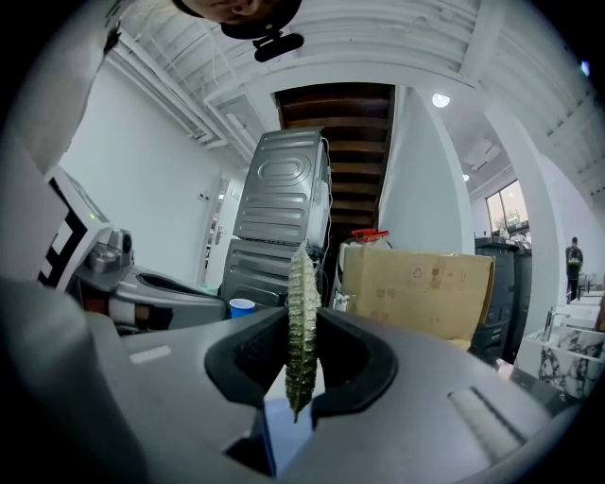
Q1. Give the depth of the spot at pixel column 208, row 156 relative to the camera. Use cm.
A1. Approx. 185 cm.

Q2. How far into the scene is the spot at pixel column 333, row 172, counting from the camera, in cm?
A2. Approx. 168 cm.

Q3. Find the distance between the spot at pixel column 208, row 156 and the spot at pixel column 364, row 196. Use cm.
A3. Approx. 248 cm.

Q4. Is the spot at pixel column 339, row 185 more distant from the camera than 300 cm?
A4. No.

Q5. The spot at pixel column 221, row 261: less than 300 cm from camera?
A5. Yes.

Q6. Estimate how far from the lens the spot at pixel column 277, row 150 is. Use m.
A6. Approx. 0.86 m.

